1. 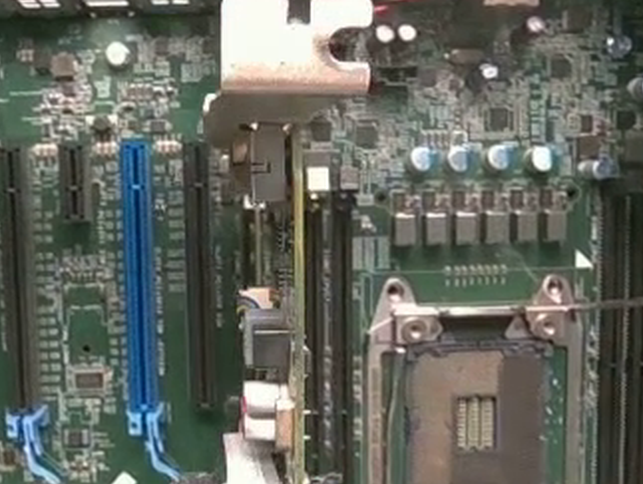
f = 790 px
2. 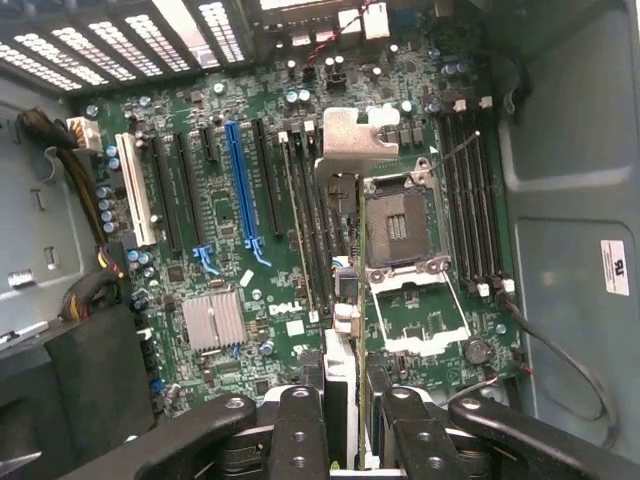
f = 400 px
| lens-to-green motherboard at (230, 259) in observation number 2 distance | 31.6 cm. |
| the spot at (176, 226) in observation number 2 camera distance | 30.9 cm. |
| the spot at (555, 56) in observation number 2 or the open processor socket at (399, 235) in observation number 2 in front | The spot at (555, 56) in observation number 2. |
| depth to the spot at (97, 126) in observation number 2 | 30.4 cm. |
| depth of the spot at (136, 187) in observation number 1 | 25.2 cm. |
